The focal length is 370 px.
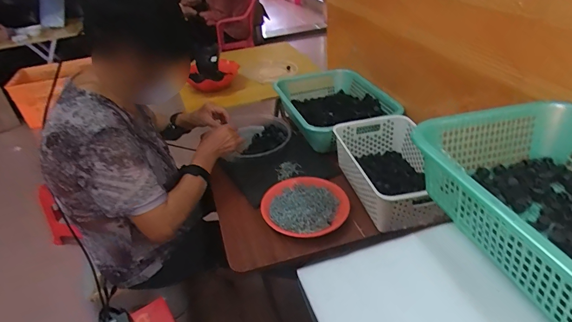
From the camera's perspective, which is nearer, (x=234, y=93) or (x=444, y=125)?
(x=444, y=125)

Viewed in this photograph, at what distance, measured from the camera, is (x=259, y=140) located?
1066mm

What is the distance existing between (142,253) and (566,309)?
0.80m

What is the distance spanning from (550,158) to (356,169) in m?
0.36

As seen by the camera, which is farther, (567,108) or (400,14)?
(400,14)

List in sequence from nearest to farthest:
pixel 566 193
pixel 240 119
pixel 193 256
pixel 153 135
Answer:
1. pixel 566 193
2. pixel 153 135
3. pixel 193 256
4. pixel 240 119

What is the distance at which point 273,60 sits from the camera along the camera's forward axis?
5.488 ft

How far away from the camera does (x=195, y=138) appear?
1.10 meters

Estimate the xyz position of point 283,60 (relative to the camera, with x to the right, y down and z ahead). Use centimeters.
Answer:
(-1.3, -44.9, 163.6)

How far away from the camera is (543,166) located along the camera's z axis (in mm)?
571

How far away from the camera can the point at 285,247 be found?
750 millimetres

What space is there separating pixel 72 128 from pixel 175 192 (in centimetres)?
23.0

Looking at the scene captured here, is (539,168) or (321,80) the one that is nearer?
(539,168)

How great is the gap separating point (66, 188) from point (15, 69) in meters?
1.47

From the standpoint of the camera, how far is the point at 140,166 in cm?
72.1

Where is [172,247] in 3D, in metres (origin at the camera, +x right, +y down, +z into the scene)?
(-0.284, 0.217, 0.918)

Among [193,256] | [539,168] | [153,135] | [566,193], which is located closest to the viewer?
[566,193]

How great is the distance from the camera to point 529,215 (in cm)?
48.0

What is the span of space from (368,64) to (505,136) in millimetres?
1354

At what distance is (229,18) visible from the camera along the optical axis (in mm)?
2695

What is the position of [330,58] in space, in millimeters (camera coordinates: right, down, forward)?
(245, -566, 2009)

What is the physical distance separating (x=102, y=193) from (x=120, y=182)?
0.140 feet

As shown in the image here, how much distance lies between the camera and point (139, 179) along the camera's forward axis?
0.72 metres
